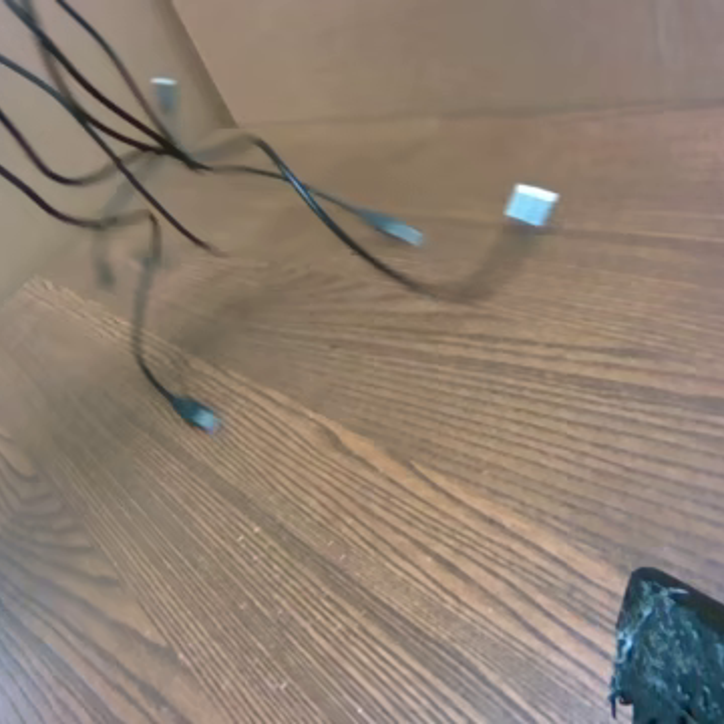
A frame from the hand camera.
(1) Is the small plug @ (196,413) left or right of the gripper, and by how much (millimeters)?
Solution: 86 millimeters left
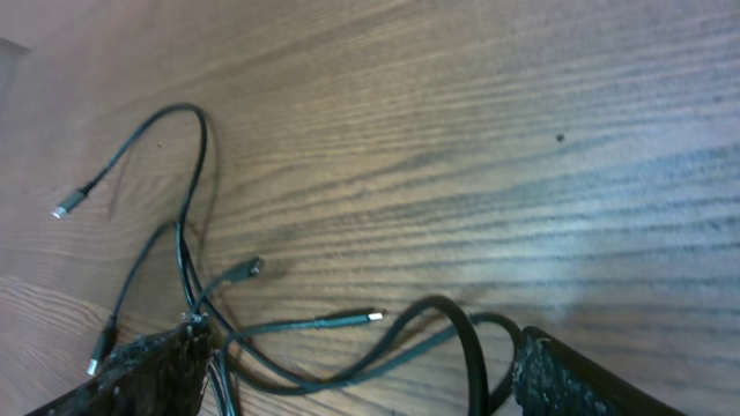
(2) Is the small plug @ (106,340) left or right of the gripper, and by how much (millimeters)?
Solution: 228 millimeters left
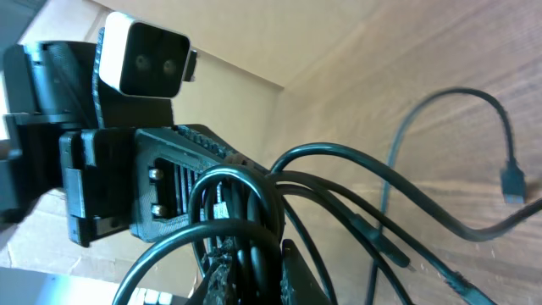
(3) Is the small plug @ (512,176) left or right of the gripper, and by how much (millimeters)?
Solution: 212 millimeters right
